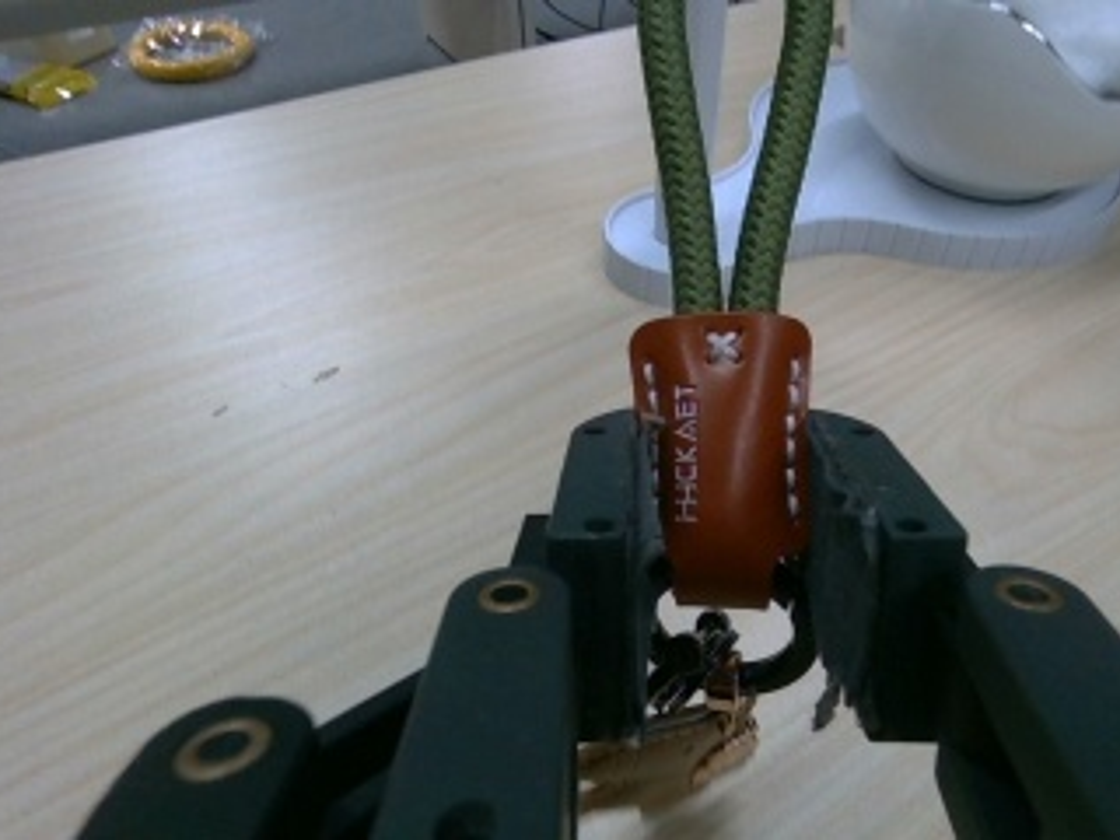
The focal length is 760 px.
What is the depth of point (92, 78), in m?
1.593
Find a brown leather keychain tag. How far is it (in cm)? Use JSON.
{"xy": [719, 362], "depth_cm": 9.8}
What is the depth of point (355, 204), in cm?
31.1
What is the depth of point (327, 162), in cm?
33.2
